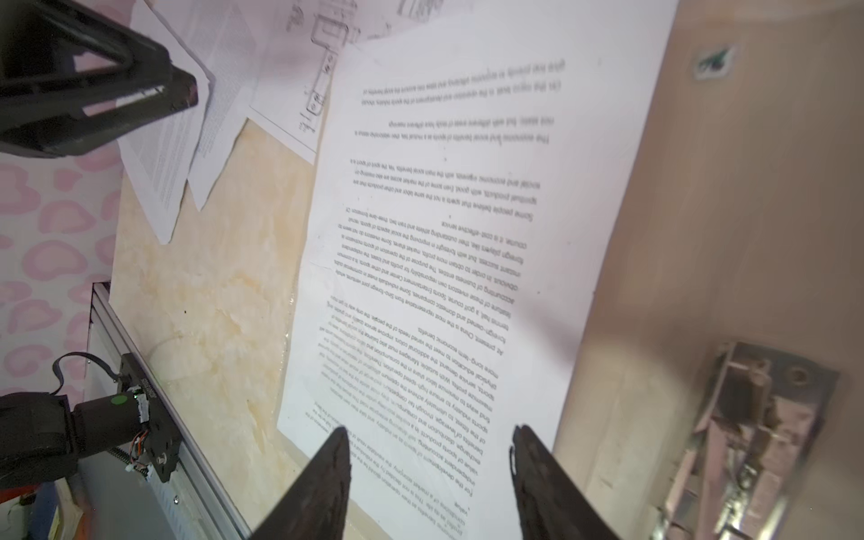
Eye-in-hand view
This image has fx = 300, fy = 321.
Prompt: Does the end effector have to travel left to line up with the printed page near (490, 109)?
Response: No

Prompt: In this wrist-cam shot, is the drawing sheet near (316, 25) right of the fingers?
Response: No

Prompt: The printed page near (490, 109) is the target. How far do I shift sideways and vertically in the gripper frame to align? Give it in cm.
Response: 3.5 centimeters right and 8.7 centimeters up

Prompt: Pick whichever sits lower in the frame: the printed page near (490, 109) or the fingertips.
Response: The fingertips

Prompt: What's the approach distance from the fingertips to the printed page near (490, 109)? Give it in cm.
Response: 12.0 centimeters

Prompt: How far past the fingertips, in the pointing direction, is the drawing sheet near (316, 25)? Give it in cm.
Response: 23.3 centimeters

